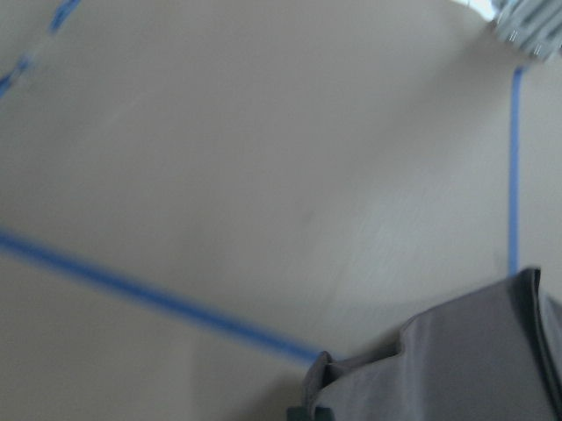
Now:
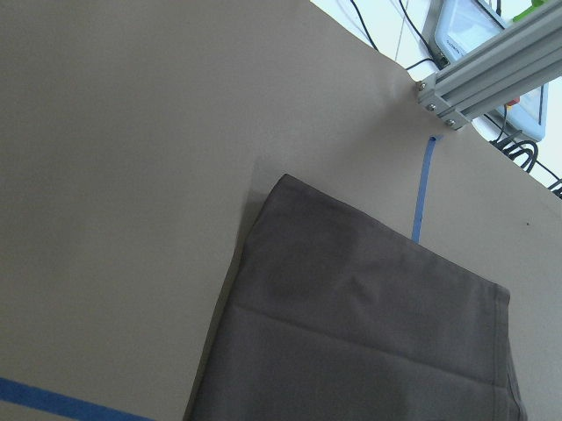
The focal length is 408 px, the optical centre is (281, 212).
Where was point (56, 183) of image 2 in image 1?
out of view
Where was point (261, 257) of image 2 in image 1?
out of view
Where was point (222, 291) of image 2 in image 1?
out of view
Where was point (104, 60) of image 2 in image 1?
out of view
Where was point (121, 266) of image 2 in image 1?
out of view
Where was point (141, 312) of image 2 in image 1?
out of view
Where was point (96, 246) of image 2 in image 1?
out of view
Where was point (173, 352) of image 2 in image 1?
out of view
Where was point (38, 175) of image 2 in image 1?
out of view
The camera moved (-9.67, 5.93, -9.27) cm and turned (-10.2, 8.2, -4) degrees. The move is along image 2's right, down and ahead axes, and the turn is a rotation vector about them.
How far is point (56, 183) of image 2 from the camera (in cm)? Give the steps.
In image 1: out of view, so can't triangulate
Estimated depth ≈ 25.5 cm
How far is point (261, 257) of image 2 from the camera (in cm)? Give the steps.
In image 1: out of view, so can't triangulate
Estimated depth ≈ 31.2 cm
